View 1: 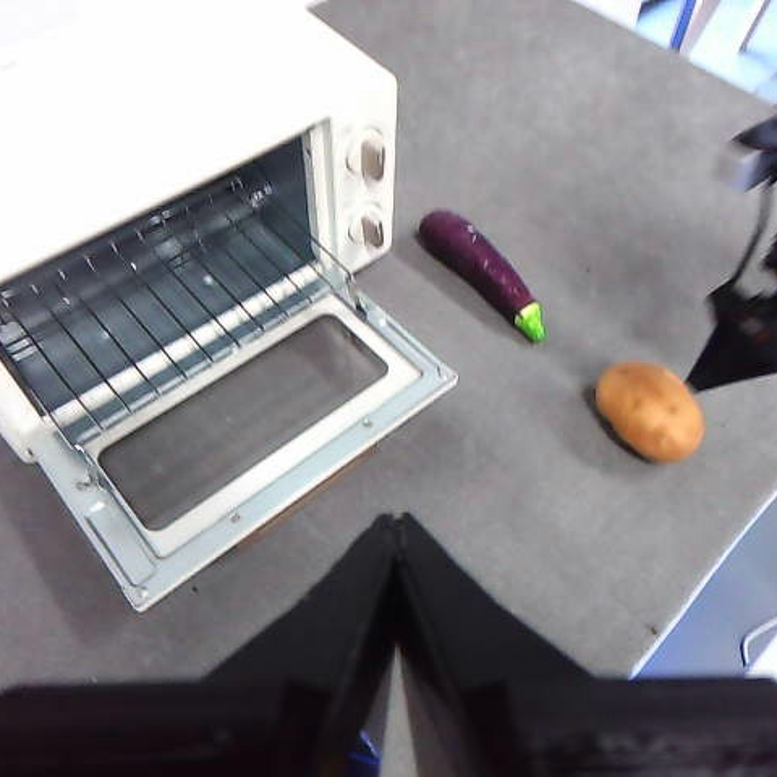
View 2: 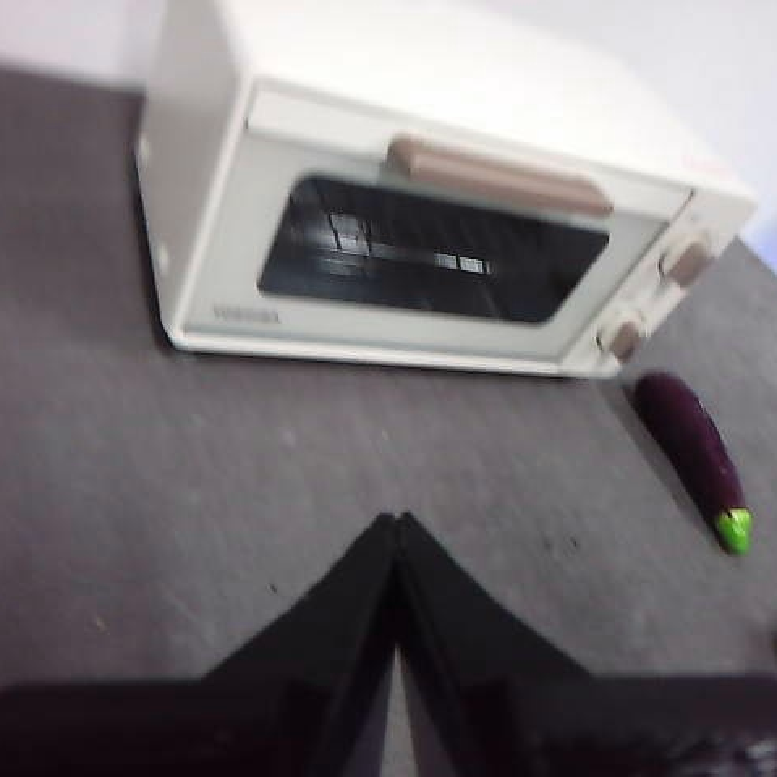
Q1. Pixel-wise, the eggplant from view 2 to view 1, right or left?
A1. Left.

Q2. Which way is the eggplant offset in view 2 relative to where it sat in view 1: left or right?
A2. Right.

